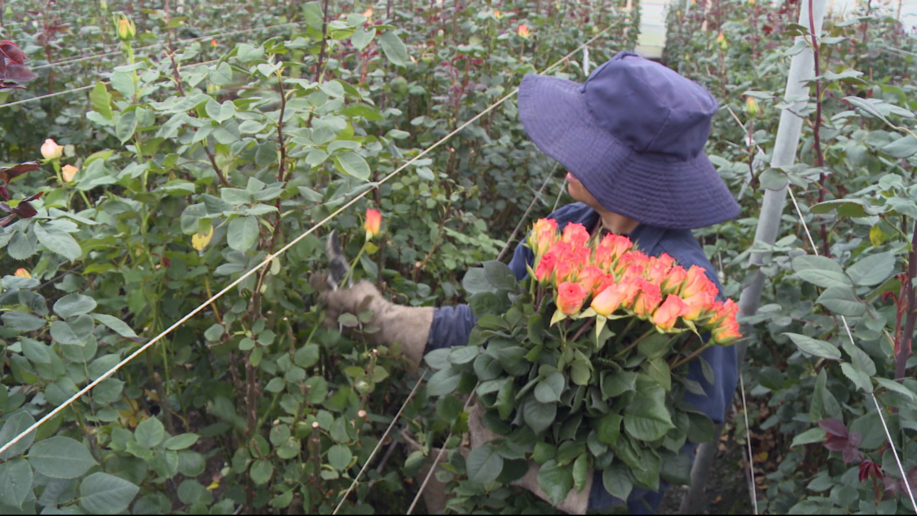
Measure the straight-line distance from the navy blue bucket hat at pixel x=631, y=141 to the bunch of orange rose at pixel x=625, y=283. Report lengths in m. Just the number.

0.38

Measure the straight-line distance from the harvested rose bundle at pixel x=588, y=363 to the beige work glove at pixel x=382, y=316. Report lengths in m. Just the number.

0.47

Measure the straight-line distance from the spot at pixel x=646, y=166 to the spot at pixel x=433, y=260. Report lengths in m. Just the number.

0.61

